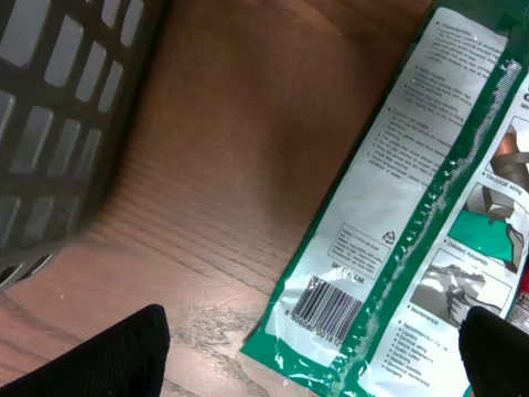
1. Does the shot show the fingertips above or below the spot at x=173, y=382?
above
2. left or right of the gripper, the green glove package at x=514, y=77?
right
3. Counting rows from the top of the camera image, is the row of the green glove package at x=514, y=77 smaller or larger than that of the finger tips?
smaller
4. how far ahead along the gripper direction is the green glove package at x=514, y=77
around 16.7cm
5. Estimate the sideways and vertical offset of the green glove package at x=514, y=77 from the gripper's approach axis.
right by 13.0cm; up by 4.2cm
